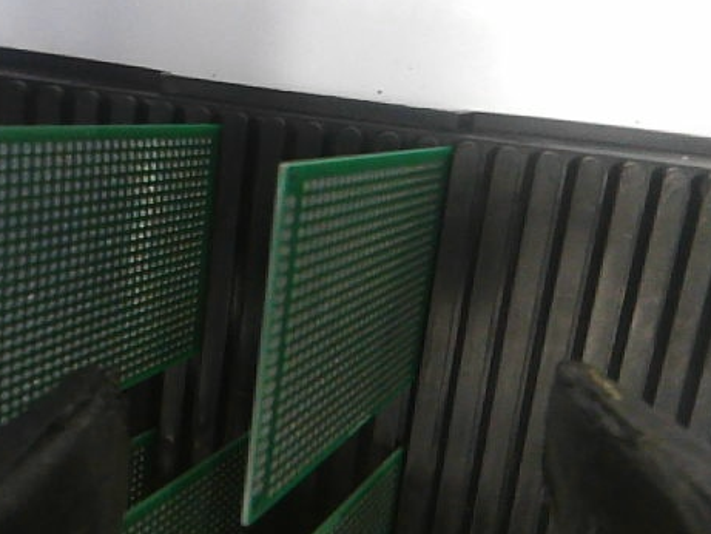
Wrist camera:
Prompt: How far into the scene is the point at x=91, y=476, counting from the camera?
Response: approximately 9.7 cm

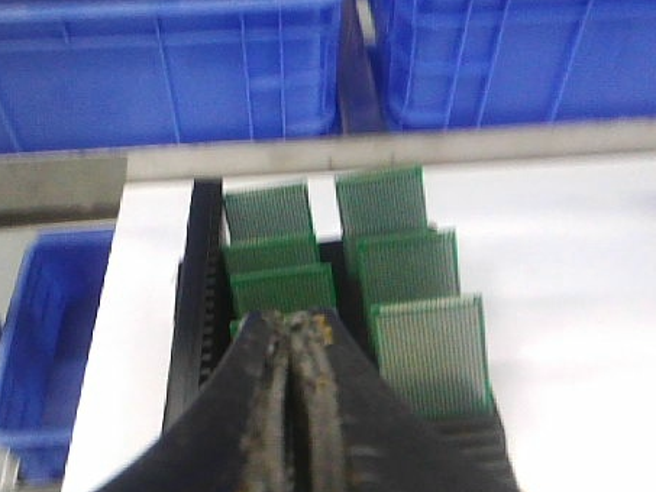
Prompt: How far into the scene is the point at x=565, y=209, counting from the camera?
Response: approximately 59.8 cm

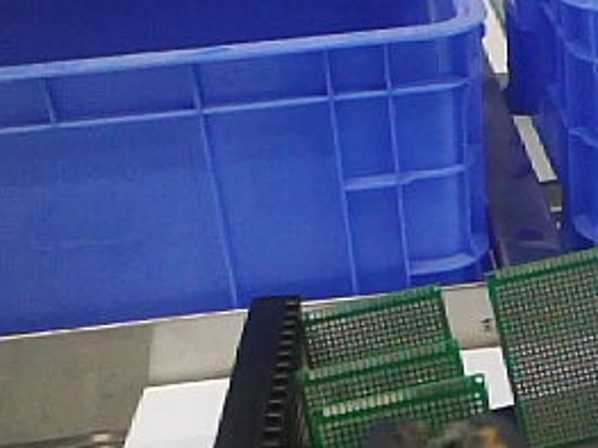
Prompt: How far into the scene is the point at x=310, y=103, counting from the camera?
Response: approximately 54.7 cm

